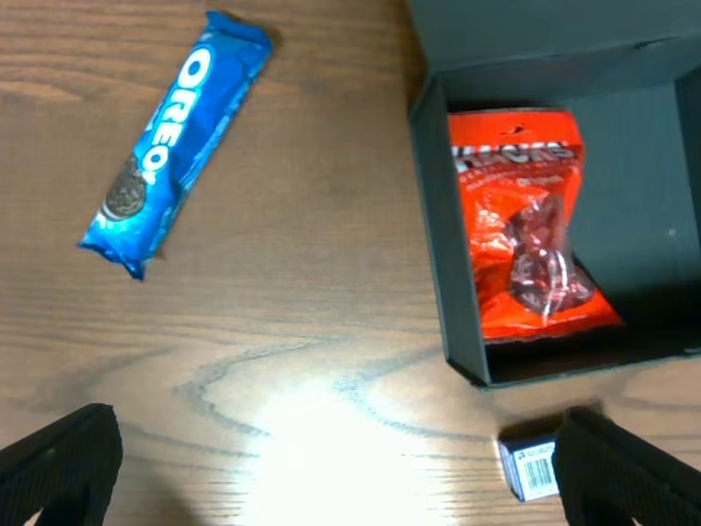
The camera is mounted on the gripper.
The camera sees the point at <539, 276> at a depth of 293 mm.
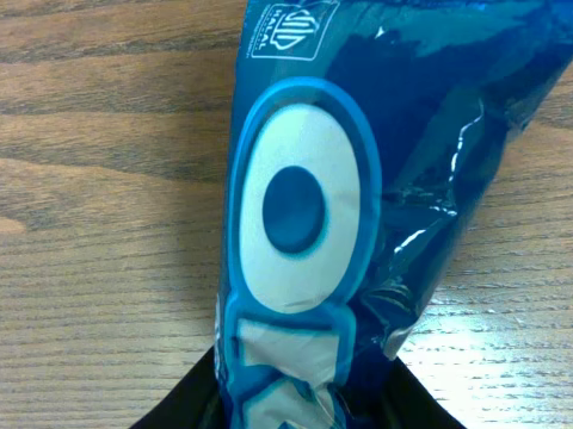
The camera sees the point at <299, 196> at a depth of 62 mm.
